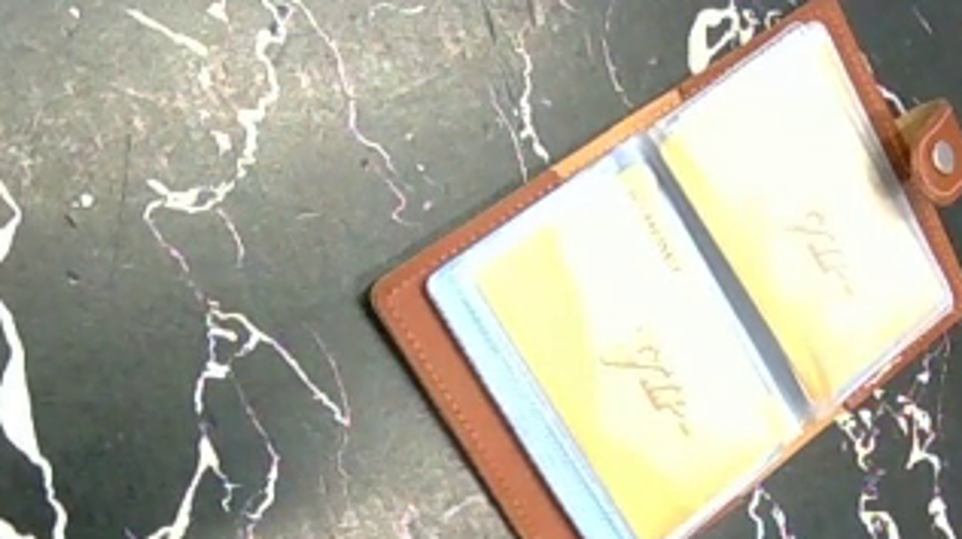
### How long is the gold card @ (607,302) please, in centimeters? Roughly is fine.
9 cm

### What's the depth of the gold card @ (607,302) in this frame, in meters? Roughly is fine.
0.30 m

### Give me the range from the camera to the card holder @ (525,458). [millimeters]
301 mm

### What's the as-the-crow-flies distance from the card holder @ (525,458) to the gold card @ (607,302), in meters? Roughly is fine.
0.04 m

